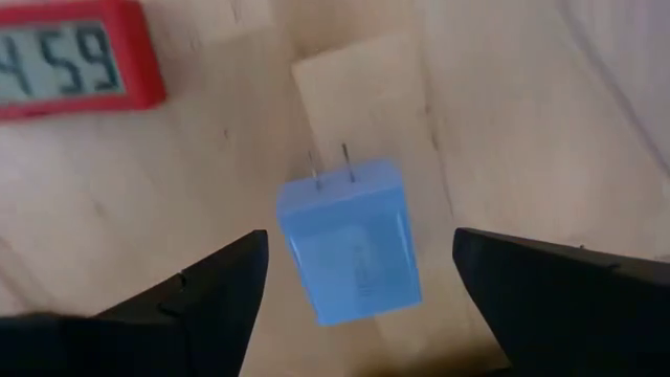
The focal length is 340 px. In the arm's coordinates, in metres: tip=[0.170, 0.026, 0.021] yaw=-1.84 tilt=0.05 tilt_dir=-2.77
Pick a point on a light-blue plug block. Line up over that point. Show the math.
Light-blue plug block: at (351, 243)
Where the gripper would land: (366, 242)
Gap right in the picture: about -0.005 m
Gap up in the picture: about 0.000 m
Picture right, in the arm's axes = (cos(yaw), sin(yaw)) = (cos(-1.84), sin(-1.84)) = (-0.266, -0.964)
Picture up, in the arm's axes = (-sin(yaw), cos(yaw)) = (0.964, -0.266)
Move = gap right * picture right + gap up * picture up = -0.005 * (-0.266, -0.964) + 0.000 * (0.964, -0.266) = (0.001, 0.005) m
Target = tip + move = (0.170, 0.026) + (0.001, 0.005) = (0.171, 0.031) m
Length of the move = sqrt(0.001^2 + 0.005^2) = 0.005 m
Lined up to begin with (within 0.02 m)? 0.005 < 0.02, so yes
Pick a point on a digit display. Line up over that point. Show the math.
Digit display: at (64, 58)
Where the gripper would land: (366, 242)
Gap right in the picture: about -0.094 m
Gap up in the picture: about 0.055 m
Picture right, in the arm's axes = (cos(yaw), sin(yaw)) = (cos(-1.84), sin(-1.84)) = (-0.266, -0.964)
Picture up, in the arm's axes = (-sin(yaw), cos(yaw)) = (0.964, -0.266)
Move = gap right * picture right + gap up * picture up = -0.094 * (-0.266, -0.964) + 0.055 * (0.964, -0.266) = (0.078, 0.076) m
Target = tip + move = (0.170, 0.026) + (0.078, 0.076) = (0.248, 0.102) m
Length of the move = sqrt(0.078^2 + 0.076^2) = 0.109 m
Lined up to begin with (within 0.02 m)? 0.109 >= 0.02, so no
